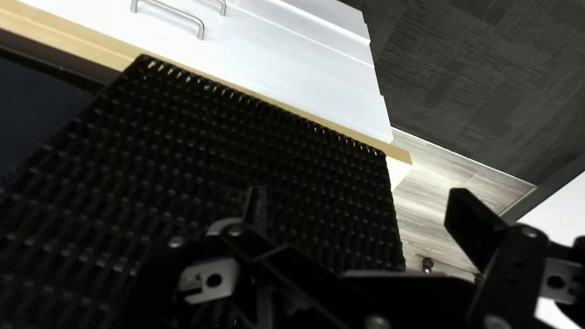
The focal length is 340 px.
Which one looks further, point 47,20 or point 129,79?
point 47,20

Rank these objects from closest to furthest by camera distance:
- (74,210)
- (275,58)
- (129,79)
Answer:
(74,210)
(129,79)
(275,58)

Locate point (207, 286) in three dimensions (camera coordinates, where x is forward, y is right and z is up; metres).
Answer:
(0.113, -0.029, -0.041)

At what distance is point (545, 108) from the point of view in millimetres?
1399

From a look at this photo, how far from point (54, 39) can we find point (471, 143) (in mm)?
1578

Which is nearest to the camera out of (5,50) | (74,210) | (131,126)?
(74,210)

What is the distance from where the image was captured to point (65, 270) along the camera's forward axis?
0.20 meters

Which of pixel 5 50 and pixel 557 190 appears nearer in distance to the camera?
pixel 5 50

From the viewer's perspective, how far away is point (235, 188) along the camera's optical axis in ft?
0.96

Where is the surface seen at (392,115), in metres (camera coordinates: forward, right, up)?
(1.479, 0.433, 0.222)

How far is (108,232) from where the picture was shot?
8.68 inches

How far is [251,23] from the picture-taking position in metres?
0.67

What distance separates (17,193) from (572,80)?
171.4cm

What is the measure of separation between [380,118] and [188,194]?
0.39 m

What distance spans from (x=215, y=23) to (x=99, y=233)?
1.589ft

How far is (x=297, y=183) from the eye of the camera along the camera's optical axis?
330 mm

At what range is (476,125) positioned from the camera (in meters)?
1.47

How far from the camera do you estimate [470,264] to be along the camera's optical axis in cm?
211.4

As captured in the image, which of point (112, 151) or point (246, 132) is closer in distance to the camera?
point (112, 151)

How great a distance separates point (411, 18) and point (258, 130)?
1.10 m

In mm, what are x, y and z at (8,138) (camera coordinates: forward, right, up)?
(323, -275, 26)

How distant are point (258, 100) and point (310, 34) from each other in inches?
16.62

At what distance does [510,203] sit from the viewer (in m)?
1.76
